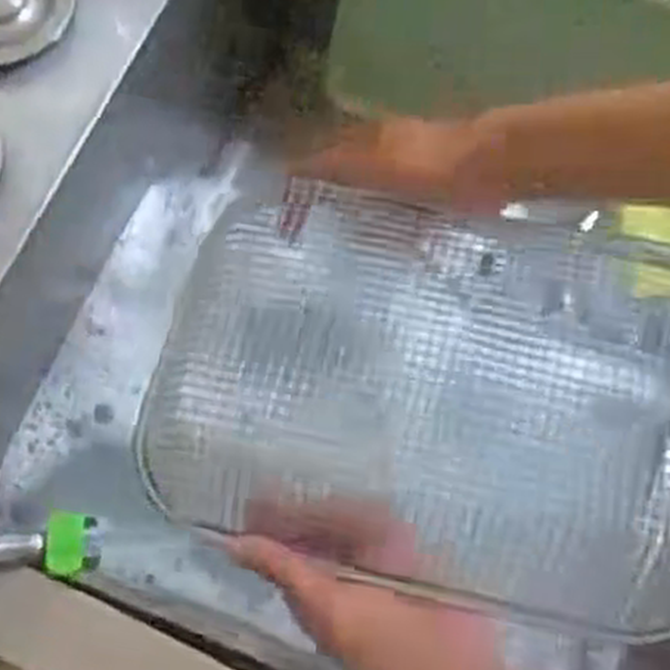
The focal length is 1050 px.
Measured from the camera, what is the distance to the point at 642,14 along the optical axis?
0.712 meters

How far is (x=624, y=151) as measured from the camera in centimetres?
49.2

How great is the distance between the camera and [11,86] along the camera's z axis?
1.816 feet

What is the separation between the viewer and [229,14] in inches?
31.45

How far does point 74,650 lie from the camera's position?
1.516ft

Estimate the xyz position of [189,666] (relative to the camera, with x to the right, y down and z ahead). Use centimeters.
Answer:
(-6.6, 14.8, 46.6)

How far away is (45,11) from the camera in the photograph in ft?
1.849

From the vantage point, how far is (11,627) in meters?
0.459

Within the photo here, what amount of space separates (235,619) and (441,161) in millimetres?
296

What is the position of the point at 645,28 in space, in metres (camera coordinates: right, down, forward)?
(0.203, -0.203, 0.716)

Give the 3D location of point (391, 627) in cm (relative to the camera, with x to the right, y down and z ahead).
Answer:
(2.5, 13.4, 48.8)

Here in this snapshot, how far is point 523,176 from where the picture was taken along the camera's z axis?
20.40 inches

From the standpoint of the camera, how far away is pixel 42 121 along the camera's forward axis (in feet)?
1.806
